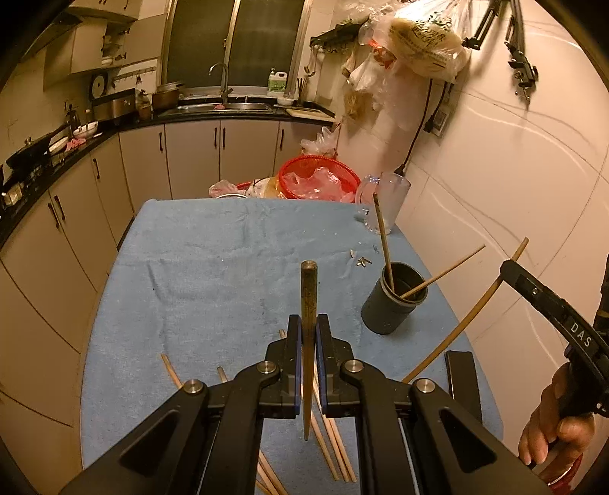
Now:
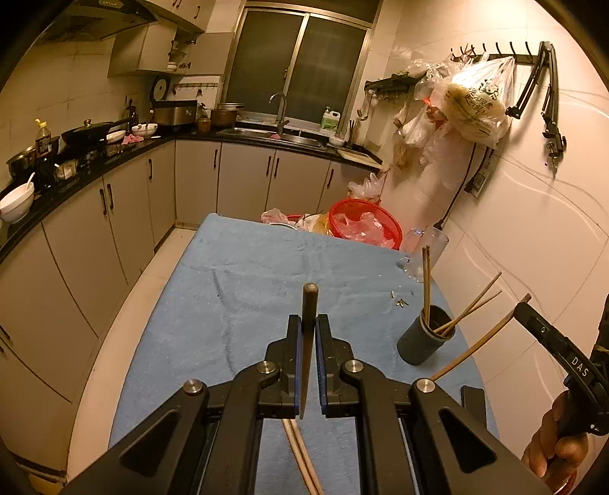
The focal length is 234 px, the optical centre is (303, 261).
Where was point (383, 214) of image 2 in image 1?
[340, 167]
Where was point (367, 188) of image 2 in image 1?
[320, 143]
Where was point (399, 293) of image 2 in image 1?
[359, 250]
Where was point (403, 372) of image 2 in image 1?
[370, 345]
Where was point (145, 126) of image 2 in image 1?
[85, 127]
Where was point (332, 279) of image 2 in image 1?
[277, 248]
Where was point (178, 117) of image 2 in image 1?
[117, 109]
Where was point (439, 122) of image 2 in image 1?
[388, 63]
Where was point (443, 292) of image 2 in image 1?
[413, 244]
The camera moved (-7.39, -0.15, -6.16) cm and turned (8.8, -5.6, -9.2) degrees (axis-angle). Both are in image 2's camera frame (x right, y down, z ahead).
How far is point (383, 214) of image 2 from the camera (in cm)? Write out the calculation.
Match in image 1: (340, 167)
Lens distortion: too large to triangulate
Estimated depth ≈ 103.5 cm
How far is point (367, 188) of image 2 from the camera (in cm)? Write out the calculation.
Match in image 1: (320, 143)
Lens distortion: too large to triangulate
Estimated depth ≈ 129.9 cm
